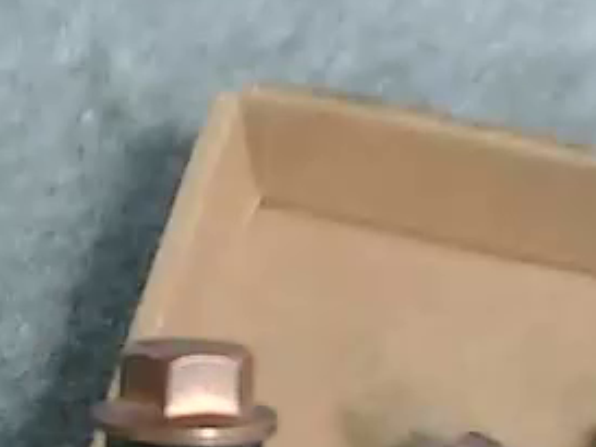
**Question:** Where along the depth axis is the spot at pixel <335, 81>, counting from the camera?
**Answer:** 11 in

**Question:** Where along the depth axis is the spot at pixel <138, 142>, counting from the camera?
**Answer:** 10 in

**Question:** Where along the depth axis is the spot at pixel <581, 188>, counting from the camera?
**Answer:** 9 in

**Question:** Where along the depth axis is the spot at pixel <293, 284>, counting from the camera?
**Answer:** 9 in

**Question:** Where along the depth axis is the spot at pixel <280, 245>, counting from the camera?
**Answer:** 9 in

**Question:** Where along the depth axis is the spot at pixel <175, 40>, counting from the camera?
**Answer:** 11 in

